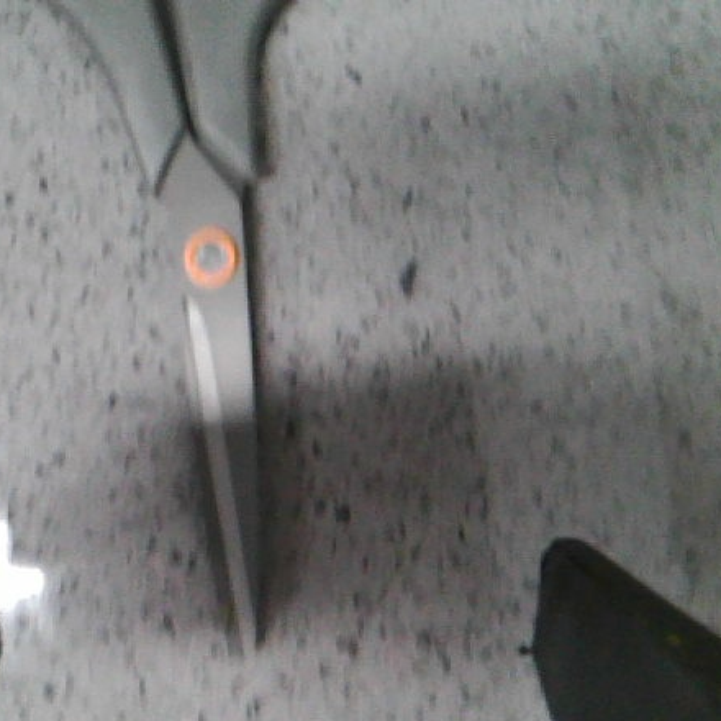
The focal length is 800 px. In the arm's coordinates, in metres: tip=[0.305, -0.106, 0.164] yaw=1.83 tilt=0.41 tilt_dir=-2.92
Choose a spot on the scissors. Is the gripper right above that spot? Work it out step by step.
Scissors: at (181, 58)
Spot straight below the gripper: (275, 537)
Offset right in the image ≈ -0.016 m
Offset up in the image ≈ 0.099 m
Image right, in the arm's axes = (cos(yaw), sin(yaw)) = (cos(1.83), sin(1.83)) = (-0.256, 0.967)
Image up, in the arm's axes = (-sin(yaw), cos(yaw)) = (-0.967, -0.256)
Move = offset right × image right + offset up × image up = -0.016 × (-0.256, 0.967) + 0.099 × (-0.967, -0.256) = (-0.092, -0.041) m
Goal = tip + move = (0.305, -0.106) + (-0.092, -0.041) = (0.213, -0.147) m
Distance to move = √((-0.092)² + (-0.041)²) = 0.101 m
Lined up (within 0.02 m)? 0.101 ≥ 0.02, so no
